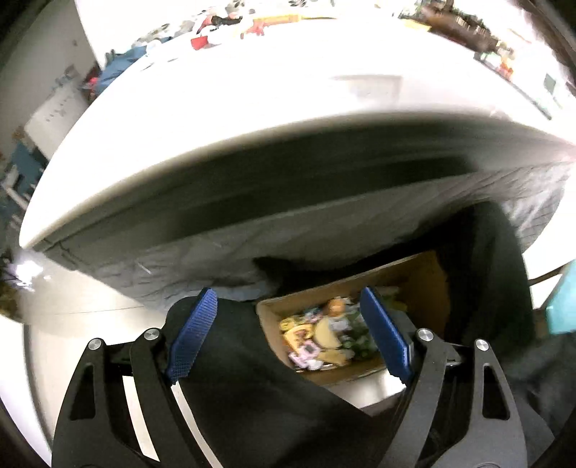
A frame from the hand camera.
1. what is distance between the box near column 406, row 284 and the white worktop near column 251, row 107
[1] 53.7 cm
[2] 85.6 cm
[1] 53.7 cm
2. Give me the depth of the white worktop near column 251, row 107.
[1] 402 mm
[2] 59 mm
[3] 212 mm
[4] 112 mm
[4] 112 mm
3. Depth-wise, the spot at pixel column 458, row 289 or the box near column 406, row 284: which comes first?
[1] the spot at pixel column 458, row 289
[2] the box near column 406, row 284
[1] the spot at pixel column 458, row 289
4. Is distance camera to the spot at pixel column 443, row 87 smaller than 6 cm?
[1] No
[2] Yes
[1] No
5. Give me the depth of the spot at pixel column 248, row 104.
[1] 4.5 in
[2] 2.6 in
[1] 4.5 in
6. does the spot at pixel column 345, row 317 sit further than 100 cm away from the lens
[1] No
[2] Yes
[1] No
